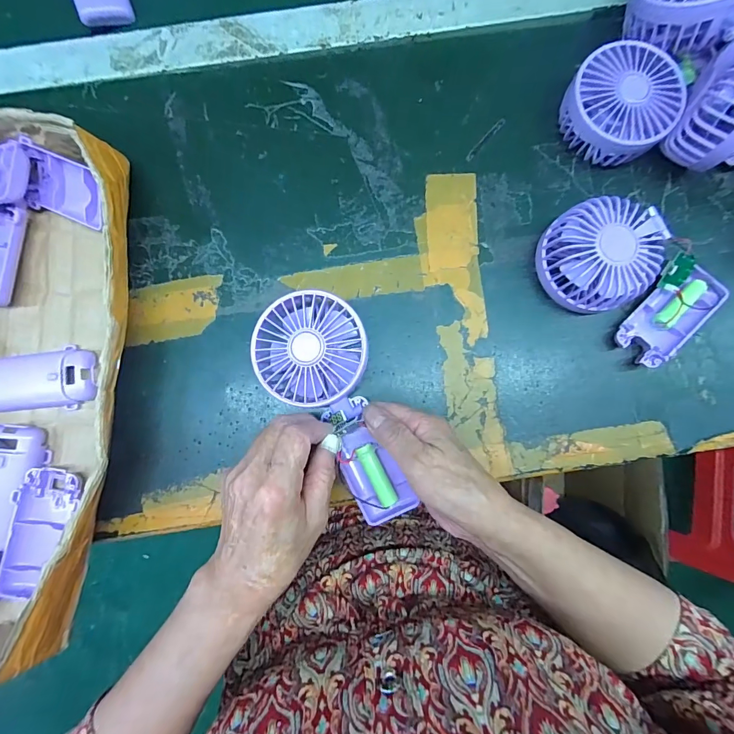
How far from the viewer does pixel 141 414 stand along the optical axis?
331 mm

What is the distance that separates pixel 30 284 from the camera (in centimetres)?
33.3

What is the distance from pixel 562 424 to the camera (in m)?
0.328

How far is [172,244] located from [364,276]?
0.169 m

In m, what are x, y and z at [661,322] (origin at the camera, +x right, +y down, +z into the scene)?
(0.243, -0.036, 0.323)

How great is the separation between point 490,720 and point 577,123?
41.1 cm

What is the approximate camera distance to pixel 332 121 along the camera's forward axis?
35.1cm

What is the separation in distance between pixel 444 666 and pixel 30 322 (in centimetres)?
40.4

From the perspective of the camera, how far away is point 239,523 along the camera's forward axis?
242mm

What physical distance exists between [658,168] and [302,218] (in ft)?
1.051

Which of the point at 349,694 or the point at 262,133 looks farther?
the point at 262,133

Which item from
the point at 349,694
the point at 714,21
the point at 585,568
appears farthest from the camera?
the point at 714,21

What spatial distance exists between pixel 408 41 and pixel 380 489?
0.394m

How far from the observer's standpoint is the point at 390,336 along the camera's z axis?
0.335 meters

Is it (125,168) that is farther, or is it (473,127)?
(473,127)

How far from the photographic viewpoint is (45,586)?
10.20 inches

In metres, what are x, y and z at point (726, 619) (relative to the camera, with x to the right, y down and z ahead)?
(1.109, 0.780, 1.208)

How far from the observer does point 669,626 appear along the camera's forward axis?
0.257 metres

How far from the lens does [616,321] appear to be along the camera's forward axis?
13.21 inches

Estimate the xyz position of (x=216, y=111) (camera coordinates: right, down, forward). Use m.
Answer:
(-0.135, -0.229, 0.350)

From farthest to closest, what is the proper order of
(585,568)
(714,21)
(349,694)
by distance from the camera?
(714,21), (585,568), (349,694)

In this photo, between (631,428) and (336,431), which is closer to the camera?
(336,431)

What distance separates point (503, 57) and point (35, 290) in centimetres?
45.9
